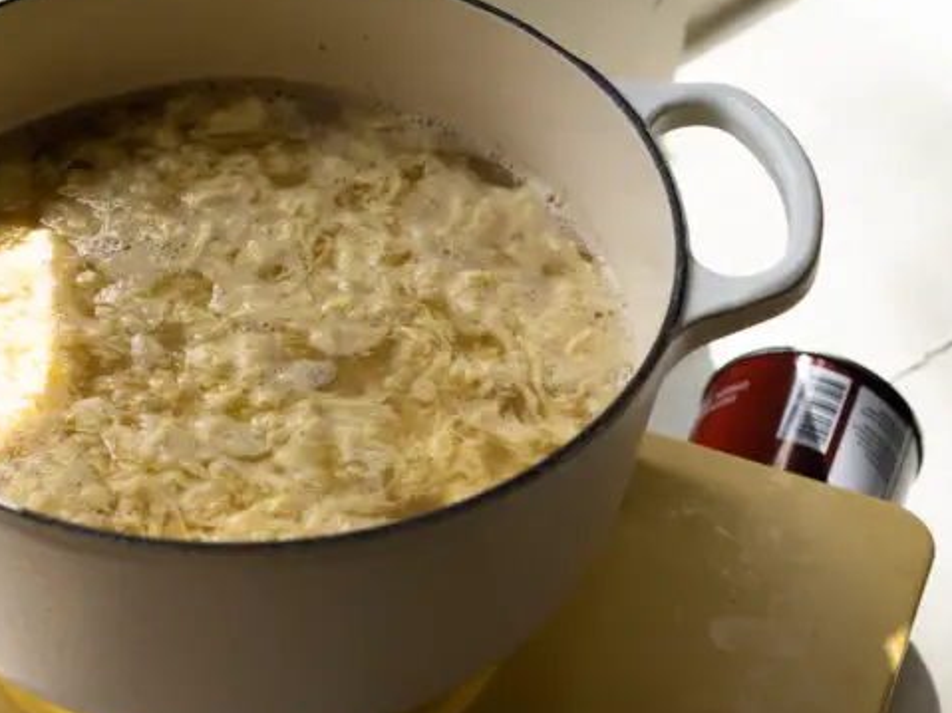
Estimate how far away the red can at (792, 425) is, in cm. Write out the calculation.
Edge pixels: (702, 391), (923, 457)
True size: about 11.2 cm
Size in pixels = sqrt((923 - 702)^2 + (457 - 391)^2) = 231 px
Focal length: about 1750 px
Distance from the camera = focal length * true size / size in pixels = 1750 * 11.2 / 231 = 84.8 cm
